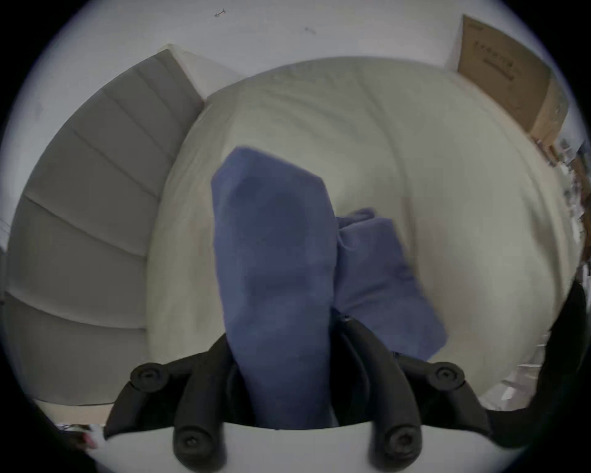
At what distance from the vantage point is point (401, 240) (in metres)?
0.197

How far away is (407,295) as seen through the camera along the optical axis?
0.182m

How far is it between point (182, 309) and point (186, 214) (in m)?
0.179

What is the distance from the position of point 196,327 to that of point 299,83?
2.211 feet

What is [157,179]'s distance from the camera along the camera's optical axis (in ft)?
1.177

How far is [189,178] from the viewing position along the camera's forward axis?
339 millimetres

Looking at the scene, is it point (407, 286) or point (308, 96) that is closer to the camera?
point (407, 286)

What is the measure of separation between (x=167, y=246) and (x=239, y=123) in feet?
1.120

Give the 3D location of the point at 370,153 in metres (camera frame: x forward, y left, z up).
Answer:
(0.255, -0.124, 0.140)

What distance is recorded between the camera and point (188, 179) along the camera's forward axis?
338 mm

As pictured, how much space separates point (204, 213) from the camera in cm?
28.6

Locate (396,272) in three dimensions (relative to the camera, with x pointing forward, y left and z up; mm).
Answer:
(185, -121, -42)

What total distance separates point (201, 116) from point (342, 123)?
20.09 inches

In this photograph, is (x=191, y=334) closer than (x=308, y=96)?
Yes

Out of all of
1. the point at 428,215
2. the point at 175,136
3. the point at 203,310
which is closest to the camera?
the point at 428,215

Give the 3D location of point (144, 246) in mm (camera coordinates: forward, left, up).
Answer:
(303, 347, -20)

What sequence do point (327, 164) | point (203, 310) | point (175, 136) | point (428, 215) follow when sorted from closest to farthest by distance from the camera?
point (428, 215), point (203, 310), point (327, 164), point (175, 136)

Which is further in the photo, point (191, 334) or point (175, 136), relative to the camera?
point (175, 136)

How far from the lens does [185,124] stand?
470 mm

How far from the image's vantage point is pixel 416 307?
17.4cm

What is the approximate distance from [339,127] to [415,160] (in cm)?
15.7

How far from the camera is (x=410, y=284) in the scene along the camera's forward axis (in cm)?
18.4

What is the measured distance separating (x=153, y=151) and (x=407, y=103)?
2.245ft
